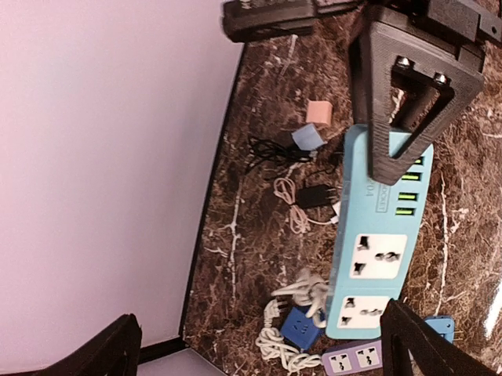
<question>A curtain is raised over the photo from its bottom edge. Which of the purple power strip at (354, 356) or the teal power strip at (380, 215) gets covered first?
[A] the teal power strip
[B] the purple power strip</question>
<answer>B</answer>
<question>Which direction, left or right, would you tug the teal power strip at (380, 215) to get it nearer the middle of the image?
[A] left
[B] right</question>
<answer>A</answer>
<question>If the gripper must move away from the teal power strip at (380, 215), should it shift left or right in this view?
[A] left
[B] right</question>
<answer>A</answer>
